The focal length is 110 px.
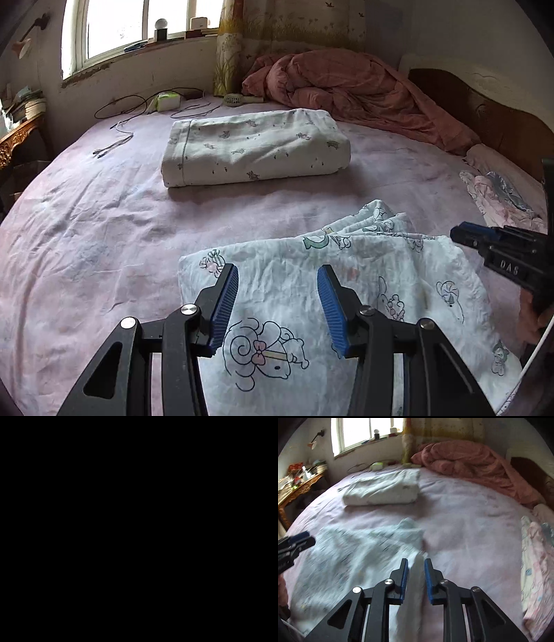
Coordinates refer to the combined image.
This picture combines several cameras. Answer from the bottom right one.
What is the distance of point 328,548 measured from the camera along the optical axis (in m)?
0.152

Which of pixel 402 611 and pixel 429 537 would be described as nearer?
pixel 402 611

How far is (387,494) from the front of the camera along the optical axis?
0.307m

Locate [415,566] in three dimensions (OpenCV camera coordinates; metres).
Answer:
(-0.001, 0.044, 0.142)

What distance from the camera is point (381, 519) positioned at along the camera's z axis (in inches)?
11.29

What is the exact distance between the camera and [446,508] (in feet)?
1.047

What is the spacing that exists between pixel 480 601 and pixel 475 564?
150 millimetres

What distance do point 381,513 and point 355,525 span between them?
8.6cm

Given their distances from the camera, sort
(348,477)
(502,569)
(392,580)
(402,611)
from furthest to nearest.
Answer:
(348,477), (502,569), (402,611), (392,580)

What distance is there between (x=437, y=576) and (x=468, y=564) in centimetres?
13.0

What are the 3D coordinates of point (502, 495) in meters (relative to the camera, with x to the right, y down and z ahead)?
(0.484, -0.221, 0.416)

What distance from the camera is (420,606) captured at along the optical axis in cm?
12.7

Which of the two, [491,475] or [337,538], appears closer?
[337,538]

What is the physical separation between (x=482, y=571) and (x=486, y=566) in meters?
0.018

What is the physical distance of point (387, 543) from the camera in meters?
0.172

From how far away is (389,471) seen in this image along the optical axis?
71.4 cm

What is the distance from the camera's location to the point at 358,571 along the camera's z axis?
13.7cm

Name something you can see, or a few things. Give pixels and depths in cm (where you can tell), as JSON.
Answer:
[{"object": "pants", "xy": [355, 552], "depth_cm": 15.6}, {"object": "pink garment", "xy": [536, 556]}, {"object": "cluttered desk", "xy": [298, 483]}]
